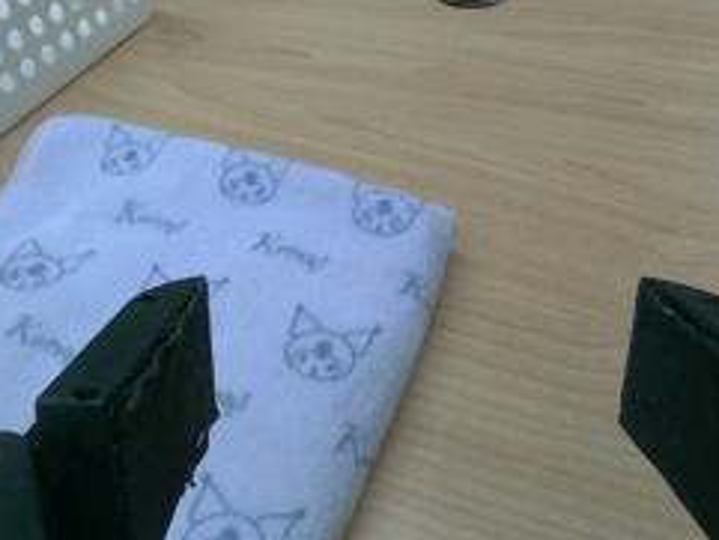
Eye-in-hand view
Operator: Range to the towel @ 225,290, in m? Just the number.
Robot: 0.208
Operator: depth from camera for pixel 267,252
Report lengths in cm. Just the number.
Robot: 21.9
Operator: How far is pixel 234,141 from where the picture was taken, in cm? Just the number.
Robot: 30.9
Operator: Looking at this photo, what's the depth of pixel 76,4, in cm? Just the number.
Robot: 34.5
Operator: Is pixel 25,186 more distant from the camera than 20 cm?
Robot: yes
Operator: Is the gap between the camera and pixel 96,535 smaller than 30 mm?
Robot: no
